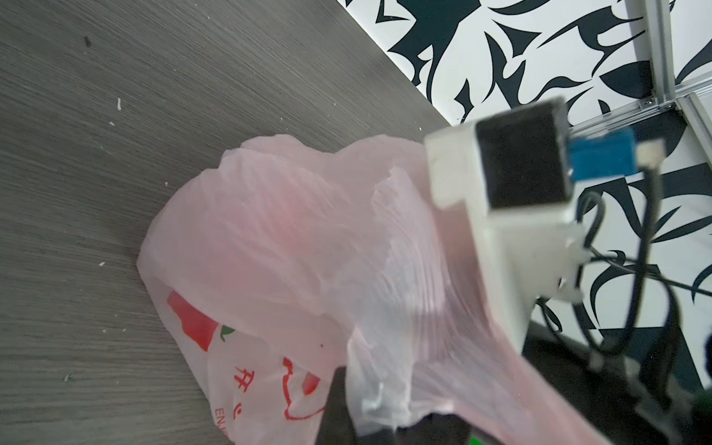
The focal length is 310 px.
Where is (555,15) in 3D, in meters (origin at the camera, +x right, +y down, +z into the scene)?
(0.391, -0.380, 0.595)

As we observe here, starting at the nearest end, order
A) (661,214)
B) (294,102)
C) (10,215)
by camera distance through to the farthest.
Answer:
(10,215) → (294,102) → (661,214)

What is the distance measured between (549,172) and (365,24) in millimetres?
622

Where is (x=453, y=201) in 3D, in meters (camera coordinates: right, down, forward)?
(0.036, -0.008, 0.113)

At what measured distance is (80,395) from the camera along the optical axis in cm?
19.0

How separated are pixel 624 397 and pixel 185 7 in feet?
1.383

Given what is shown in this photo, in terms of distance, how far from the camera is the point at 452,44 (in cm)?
64.7

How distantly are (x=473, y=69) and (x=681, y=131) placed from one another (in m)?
0.501

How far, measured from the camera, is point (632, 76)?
71.4cm

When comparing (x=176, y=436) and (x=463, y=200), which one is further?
(x=176, y=436)

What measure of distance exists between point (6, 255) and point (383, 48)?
2.148ft

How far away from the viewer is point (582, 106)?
79.7cm

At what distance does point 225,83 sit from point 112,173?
147mm

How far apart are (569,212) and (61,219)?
0.282 m

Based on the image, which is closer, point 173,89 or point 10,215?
point 10,215

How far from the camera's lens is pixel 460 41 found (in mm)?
642

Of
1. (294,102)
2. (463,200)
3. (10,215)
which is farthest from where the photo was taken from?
(294,102)

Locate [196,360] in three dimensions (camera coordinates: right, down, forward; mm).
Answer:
(-112, 90, 218)

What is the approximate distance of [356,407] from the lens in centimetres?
7.5

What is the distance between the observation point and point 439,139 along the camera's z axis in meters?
0.114

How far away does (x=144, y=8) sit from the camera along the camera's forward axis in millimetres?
272

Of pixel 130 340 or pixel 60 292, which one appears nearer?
pixel 60 292

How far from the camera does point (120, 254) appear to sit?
0.220m
